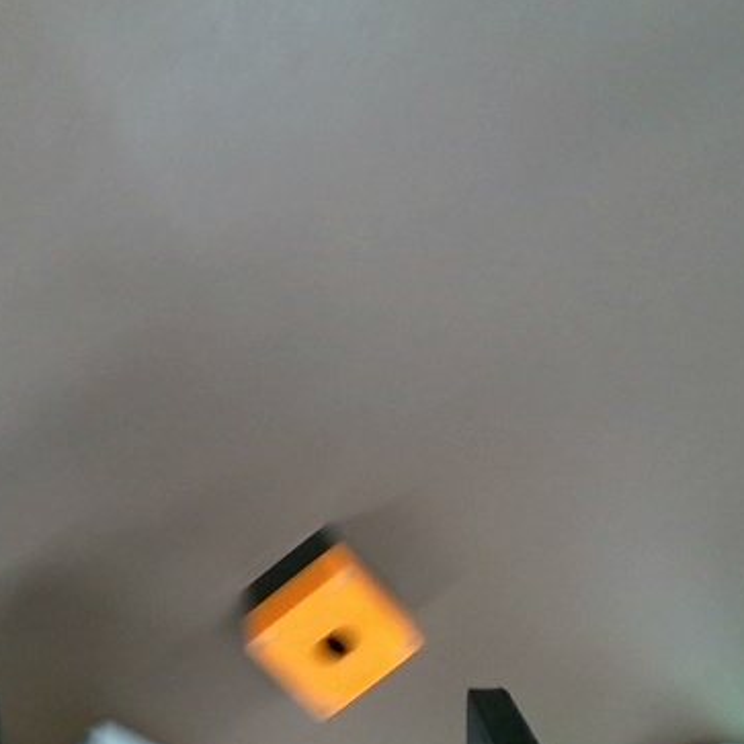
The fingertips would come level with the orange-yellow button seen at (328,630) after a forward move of 31.0 cm.
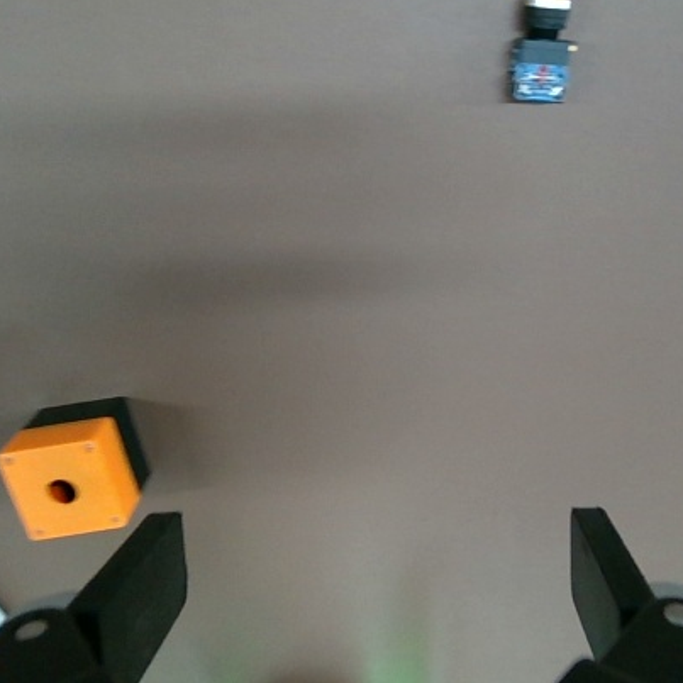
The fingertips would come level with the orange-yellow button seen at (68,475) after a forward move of 30.0 cm.
